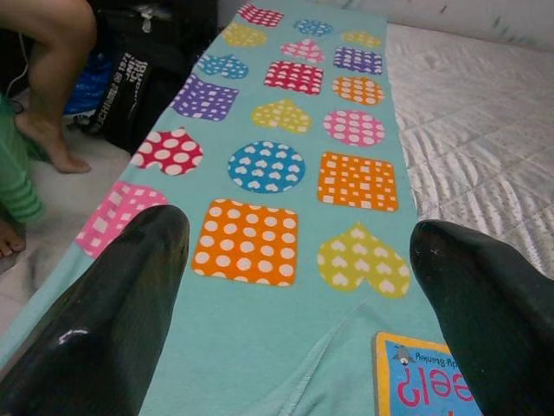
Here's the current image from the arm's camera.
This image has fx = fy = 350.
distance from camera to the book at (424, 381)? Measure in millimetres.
370 millimetres
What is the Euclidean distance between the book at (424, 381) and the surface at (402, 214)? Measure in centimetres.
26.1 centimetres
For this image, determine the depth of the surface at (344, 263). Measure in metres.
0.478 metres
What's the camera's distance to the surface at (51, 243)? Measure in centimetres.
91.4 centimetres
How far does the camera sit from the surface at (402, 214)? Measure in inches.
22.1 inches
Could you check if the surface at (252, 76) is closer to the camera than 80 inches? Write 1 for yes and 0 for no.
1
